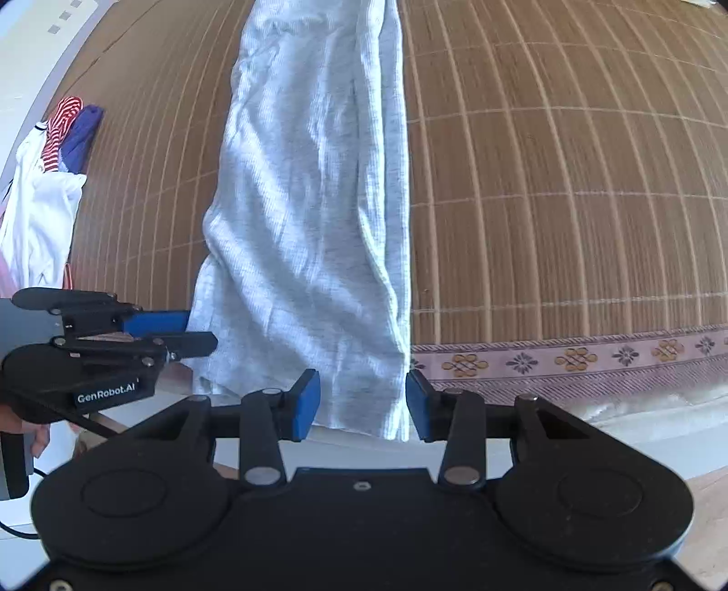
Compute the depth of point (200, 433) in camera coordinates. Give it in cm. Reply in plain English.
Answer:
Point (200, 433) sits 7.0 cm from the camera.
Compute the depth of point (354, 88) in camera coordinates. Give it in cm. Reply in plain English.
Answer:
Point (354, 88) sits 19.1 cm from the camera.
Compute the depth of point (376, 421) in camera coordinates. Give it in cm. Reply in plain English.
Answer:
Point (376, 421) sits 17.6 cm from the camera.
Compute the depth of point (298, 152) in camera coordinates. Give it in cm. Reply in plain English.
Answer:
Point (298, 152) sits 20.3 cm from the camera.
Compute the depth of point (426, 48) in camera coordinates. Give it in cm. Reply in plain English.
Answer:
Point (426, 48) sits 18.8 cm from the camera.
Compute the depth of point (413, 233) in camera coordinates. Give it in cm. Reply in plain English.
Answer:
Point (413, 233) sits 19.0 cm from the camera.
